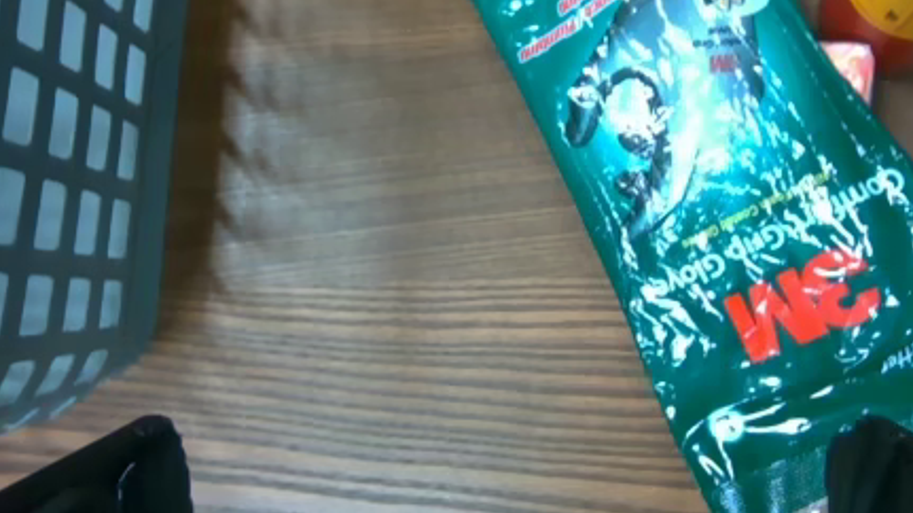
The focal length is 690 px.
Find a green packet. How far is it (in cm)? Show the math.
Pixel: (820, 312)
Edge pixels: (617, 291), (878, 125)
Apparent span = √((878 − 617)² + (291 − 125)²) = 309 px
Actual span ≈ 12.6 cm
Distance from the camera = focal length × actual span / apparent span = 690 × 12.6 / 309 = 28.1 cm
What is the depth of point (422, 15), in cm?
36.1
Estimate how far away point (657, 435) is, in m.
0.31
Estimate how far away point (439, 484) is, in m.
0.32
